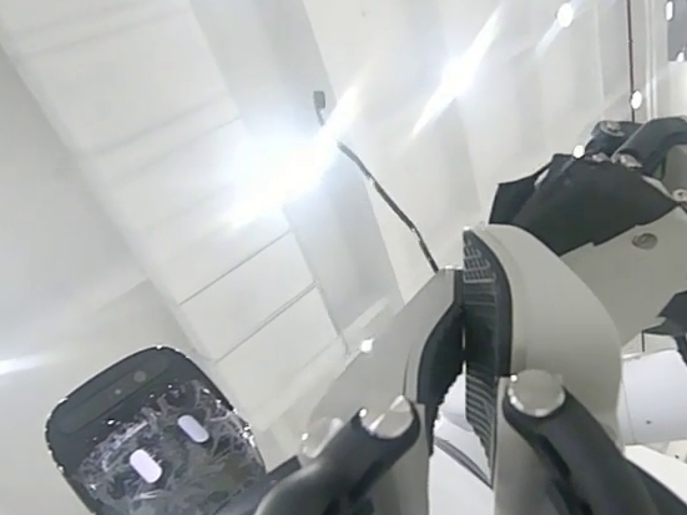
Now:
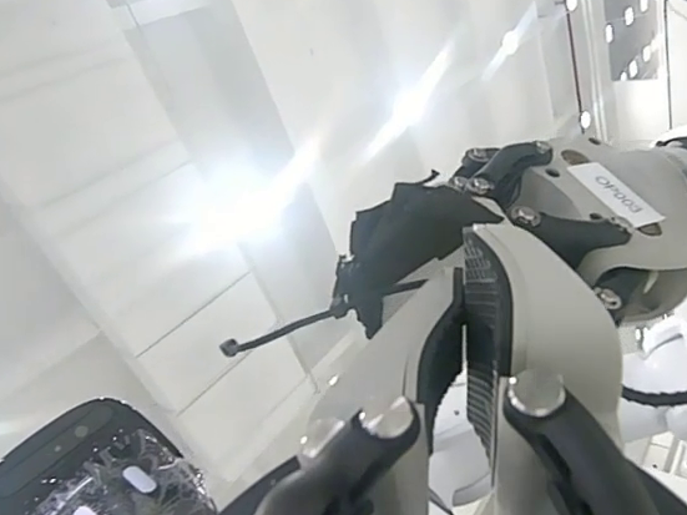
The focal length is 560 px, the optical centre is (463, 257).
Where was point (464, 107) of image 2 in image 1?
[513, 81]
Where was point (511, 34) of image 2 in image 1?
[567, 6]
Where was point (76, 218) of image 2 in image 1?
[130, 168]
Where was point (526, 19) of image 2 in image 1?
out of view
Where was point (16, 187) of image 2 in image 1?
[76, 134]
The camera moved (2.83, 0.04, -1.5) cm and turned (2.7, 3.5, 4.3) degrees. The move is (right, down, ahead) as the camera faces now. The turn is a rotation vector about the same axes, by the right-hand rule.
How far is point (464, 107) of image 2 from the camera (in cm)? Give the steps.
Match in image 1: (513, 81)
Lens distortion: small
Without the rotation = (513, 81) rotated by (-2.7, -3.5, -4.3) degrees = (466, 108)
Parallax in x = 466 - 464 = 2 px, too small to triangulate
Depth ≈ 621.2 cm
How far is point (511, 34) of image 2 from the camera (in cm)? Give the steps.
Match in image 1: (567, 6)
Lens distortion: small
Without the rotation = (567, 6) rotated by (-2.7, -3.5, -4.3) degrees = (513, 33)
Parallax in x = 513 - 511 = 2 px, too small to triangulate
Depth ≈ 658.4 cm
